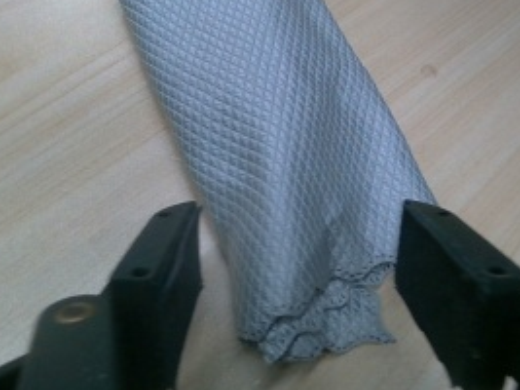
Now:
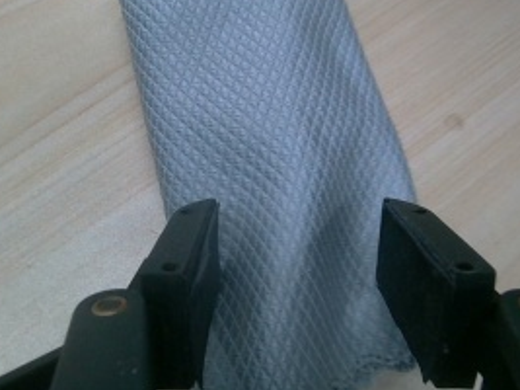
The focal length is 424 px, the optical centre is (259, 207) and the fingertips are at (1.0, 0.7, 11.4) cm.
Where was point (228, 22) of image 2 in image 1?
out of view
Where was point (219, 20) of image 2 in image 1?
out of view
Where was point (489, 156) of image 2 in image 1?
[461, 97]
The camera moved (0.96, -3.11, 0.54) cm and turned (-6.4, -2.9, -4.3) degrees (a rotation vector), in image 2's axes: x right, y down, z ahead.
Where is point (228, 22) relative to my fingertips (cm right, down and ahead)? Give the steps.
Same point in image 1: out of view, so can't triangulate
Depth by eye ≈ 11.3 cm
Right of the camera = (x - centre x) * depth / focal length = (228 - 259) * 11.3 / 424 = -0.8 cm
Down from the camera = (y - centre y) * depth / focal length = (22 - 207) * 11.3 / 424 = -4.9 cm
Offset = (right, down, depth) - fingertips = (-0.8, -4.9, 11.3) - (1.0, 0.7, 11.4) = (-1.8, -5.6, -0.1) cm
Would closing now pinch that exact spot? no
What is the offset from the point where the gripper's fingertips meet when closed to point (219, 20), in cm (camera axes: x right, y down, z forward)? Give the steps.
Same point in image 1: out of view, so can't triangulate
Depth by eye ≈ 11.3 cm
Right of the camera = (x - centre x) * depth / focal length = (219 - 259) * 11.3 / 424 = -1.1 cm
Down from the camera = (y - centre y) * depth / focal length = (20 - 207) * 11.3 / 424 = -5.0 cm
Offset = (right, down, depth) - fingertips = (-1.1, -5.0, 11.3) - (1.0, 0.7, 11.4) = (-2.1, -5.7, -0.1) cm
Would closing now pinch that exact spot? no
